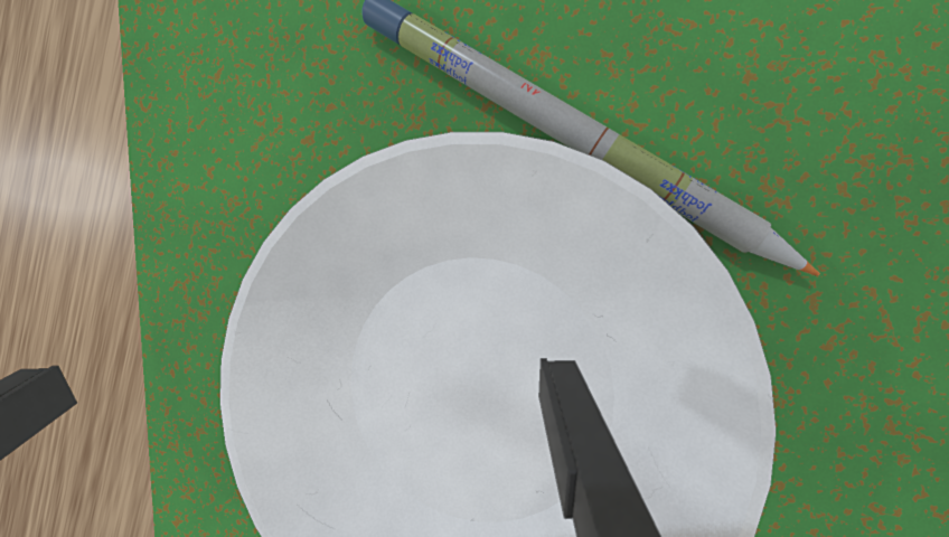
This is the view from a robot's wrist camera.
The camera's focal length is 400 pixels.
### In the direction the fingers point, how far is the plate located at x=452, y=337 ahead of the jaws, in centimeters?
That'd be 3.3cm.

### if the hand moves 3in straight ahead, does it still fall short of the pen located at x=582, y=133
No.

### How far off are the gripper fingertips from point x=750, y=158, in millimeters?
roughly 131mm

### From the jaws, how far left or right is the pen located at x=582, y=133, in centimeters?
For the pen located at x=582, y=133: 6.9cm to the right.

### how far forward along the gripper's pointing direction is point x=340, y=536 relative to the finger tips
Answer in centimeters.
0.7cm from the fingertips.

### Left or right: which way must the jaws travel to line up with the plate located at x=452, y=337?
Confirmed: right.

